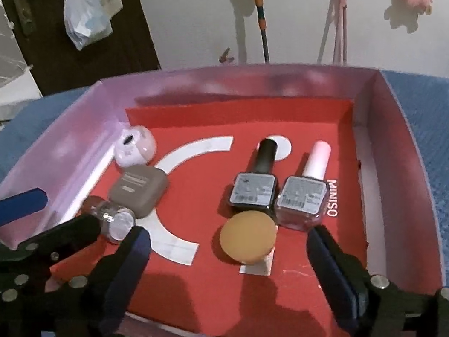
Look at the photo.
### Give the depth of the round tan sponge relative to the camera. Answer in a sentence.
The round tan sponge appears at a camera distance of 16.4 centimeters.

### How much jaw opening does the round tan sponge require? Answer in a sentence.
From the image, the width of the round tan sponge is estimated at 3.7 centimeters.

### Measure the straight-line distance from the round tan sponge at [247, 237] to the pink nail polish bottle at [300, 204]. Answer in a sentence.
Going straight from the round tan sponge at [247, 237] to the pink nail polish bottle at [300, 204] covers 4.1 centimeters.

